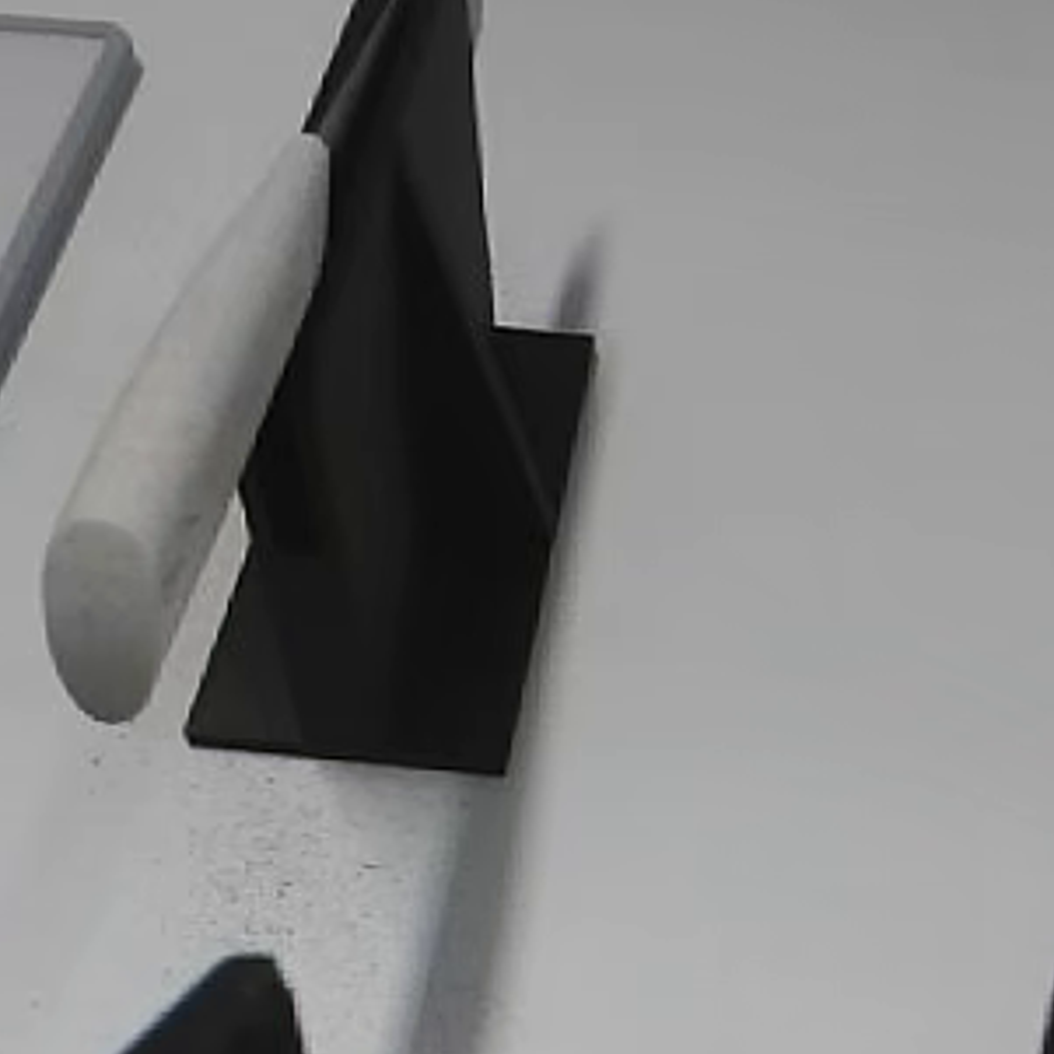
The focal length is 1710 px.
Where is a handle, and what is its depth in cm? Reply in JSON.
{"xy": [145, 512], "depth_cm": 26.2}
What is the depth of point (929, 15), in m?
0.599
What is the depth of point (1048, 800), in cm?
40.7
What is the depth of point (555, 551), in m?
0.453
